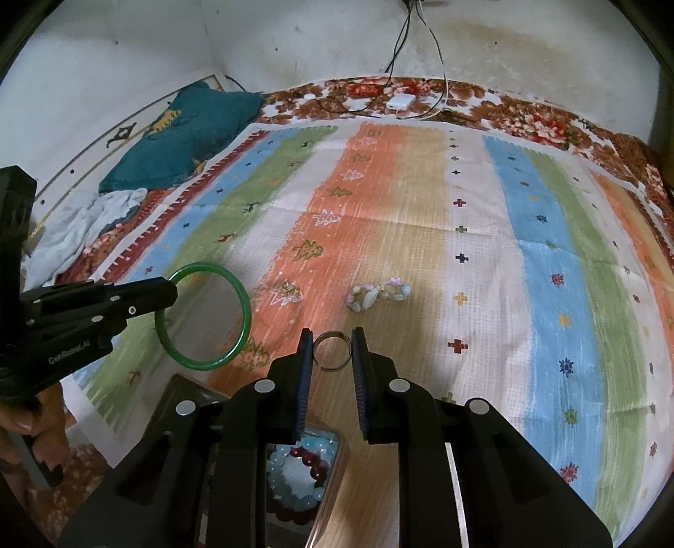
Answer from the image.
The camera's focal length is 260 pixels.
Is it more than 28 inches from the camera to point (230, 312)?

no

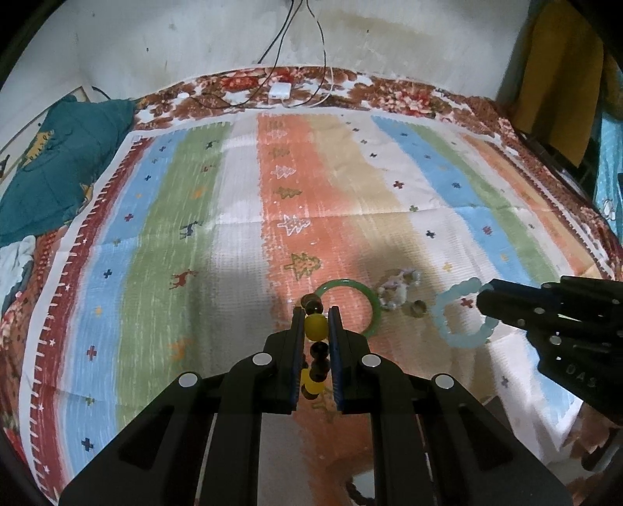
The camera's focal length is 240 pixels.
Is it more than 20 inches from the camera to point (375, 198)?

no

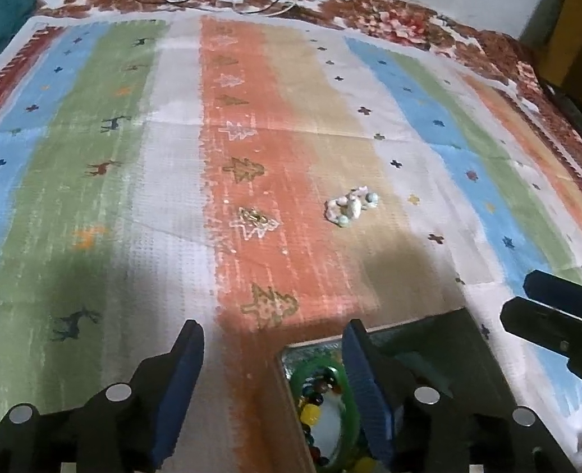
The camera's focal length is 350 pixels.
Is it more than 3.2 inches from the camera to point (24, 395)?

yes

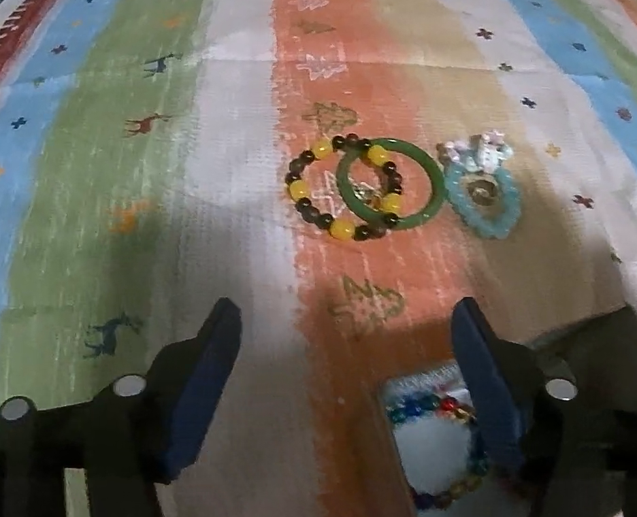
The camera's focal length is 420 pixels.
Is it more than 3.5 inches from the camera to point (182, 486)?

yes

